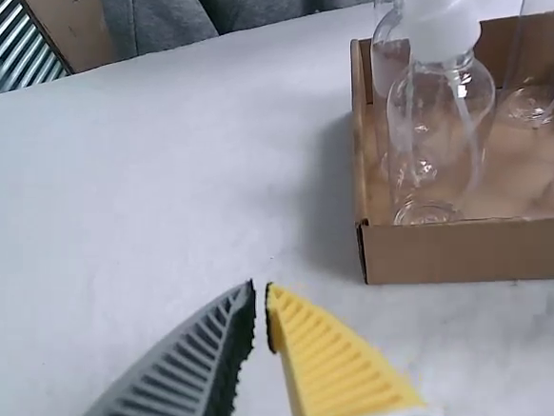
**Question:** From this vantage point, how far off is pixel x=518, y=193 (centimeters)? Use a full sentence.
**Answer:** The photo places pixel x=518, y=193 at a depth of 22.0 centimetres.

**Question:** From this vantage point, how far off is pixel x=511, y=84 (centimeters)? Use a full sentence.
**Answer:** The photo places pixel x=511, y=84 at a depth of 27.1 centimetres.

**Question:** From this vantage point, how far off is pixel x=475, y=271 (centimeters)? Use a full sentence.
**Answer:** The photo places pixel x=475, y=271 at a depth of 19.0 centimetres.

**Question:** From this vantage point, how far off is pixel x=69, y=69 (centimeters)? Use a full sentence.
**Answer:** The photo places pixel x=69, y=69 at a depth of 94.3 centimetres.

